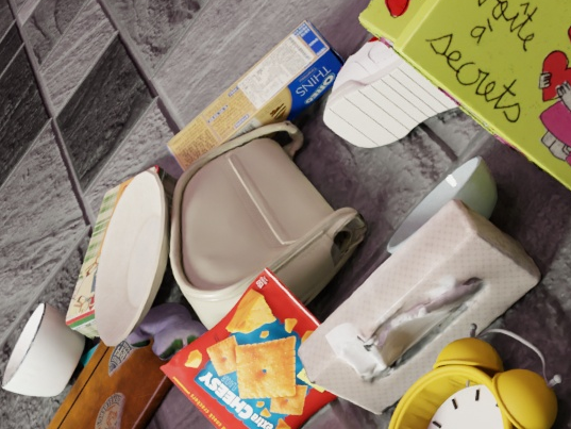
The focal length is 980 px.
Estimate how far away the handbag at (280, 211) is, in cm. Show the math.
Edge pixels: (202, 323), (357, 210)
Real size ≈ 19.2 cm
Size in the image = √((357 - 202)² + (323 - 210)²) = 192 px
Distance = focal length × real size / size in the image = 980 × 19.2 / 192 = 98.0 cm
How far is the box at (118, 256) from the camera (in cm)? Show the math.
Edge pixels: (156, 165), (102, 341)
Real size ≈ 22.2 cm
Size in the image = √((156 - 102)² + (341 - 165)²) = 184 px
Distance = focal length × real size / size in the image = 980 × 22.2 / 184 = 118.2 cm
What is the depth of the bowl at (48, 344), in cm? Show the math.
Edge pixels: (57, 308), (14, 393)
Real size ≈ 11.6 cm
Size in the image = √((57 - 14)² + (393 - 308)²) = 95 px
Distance = focal length × real size / size in the image = 980 × 11.6 / 95 = 119.7 cm
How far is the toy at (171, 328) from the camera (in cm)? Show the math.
Edge pixels: (134, 346), (182, 304)
Real size ≈ 6.7 cm
Size in the image = √((182 - 134)² + (346 - 304)²) = 64 px
Distance = focal length × real size / size in the image = 980 × 6.7 / 64 = 102.6 cm
